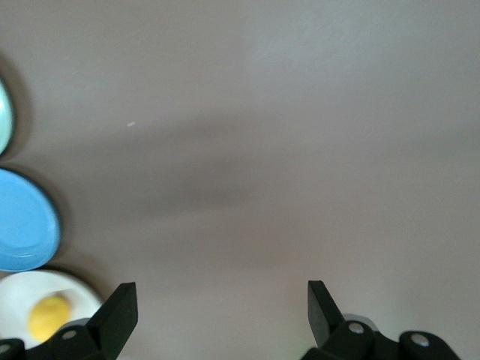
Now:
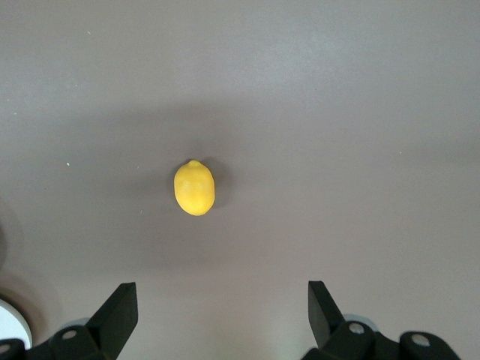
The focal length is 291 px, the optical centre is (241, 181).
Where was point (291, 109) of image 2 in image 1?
[381, 32]
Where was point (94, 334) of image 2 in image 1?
on the gripper
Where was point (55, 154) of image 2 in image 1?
[118, 115]
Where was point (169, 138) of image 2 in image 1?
[241, 83]
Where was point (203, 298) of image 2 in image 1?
[283, 267]
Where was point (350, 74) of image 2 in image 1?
out of view
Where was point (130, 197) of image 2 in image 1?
[200, 157]
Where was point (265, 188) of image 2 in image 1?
[352, 132]
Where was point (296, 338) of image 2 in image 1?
[389, 309]
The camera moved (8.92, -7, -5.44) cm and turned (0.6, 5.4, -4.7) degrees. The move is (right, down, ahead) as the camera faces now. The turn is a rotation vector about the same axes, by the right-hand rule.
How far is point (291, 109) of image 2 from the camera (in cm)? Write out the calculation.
Match in image 1: (381, 32)
Lens distortion: small
With the camera's turn undone = (381, 32) rotated by (-0.6, -5.4, 4.7) degrees = (359, 52)
Disparity in x = 359 − 291 = 68 px
Pixels from centre = 359 − 241 = 118 px
Depth = (focal length × move right − pixels from centre × move ahead) / disparity = (291 × 8.92 − 118 × (-5.44)) / 68 = (2595.72 − (-641.92)) / 68 = 3237.64 / 68 = 47.6 cm
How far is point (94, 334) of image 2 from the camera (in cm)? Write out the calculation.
Match in image 1: it moves with the camera, so can't triangulate
Depth by eye ≈ 11.2 cm
